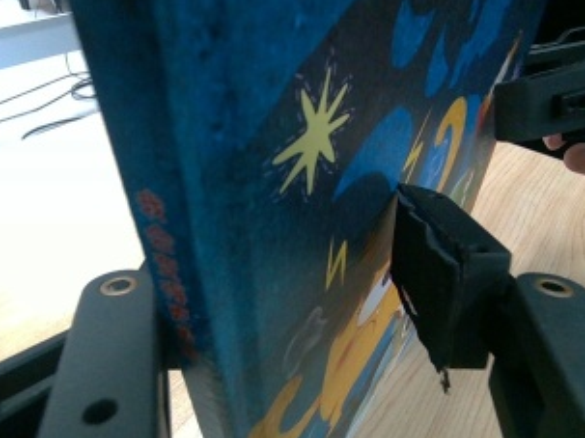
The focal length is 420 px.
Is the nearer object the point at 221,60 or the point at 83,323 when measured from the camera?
the point at 221,60

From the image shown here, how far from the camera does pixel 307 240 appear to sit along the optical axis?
0.076m

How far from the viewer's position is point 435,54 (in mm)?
97

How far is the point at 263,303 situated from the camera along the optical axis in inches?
2.80

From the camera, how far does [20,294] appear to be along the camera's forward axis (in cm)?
28.0

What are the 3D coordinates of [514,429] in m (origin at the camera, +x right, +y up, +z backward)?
(0.034, -0.032, -0.064)

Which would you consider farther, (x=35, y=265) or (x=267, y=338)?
(x=35, y=265)

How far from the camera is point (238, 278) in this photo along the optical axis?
6.3cm

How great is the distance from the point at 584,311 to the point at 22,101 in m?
2.436

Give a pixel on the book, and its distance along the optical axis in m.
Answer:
[292,186], 0.064 m

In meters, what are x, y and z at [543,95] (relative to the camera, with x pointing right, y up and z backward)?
(0.095, 0.047, -0.160)

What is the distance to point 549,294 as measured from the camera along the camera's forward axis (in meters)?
0.066

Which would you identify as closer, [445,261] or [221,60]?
[221,60]

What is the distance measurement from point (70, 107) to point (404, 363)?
7.053 feet

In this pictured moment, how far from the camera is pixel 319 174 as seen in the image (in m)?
0.070

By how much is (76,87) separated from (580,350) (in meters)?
2.437

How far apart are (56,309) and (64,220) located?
0.097 m

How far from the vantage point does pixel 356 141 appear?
0.252 feet
